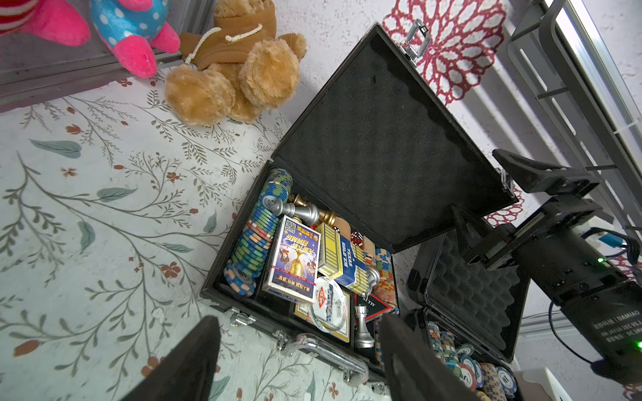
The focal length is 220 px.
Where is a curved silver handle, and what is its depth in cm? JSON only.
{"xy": [306, 341], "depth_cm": 21.1}
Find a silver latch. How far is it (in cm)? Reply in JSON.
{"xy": [239, 319], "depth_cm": 20.2}
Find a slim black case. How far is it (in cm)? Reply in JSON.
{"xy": [378, 153], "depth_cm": 31.4}
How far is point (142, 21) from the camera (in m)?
0.243
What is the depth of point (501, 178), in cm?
29.3
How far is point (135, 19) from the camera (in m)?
0.238
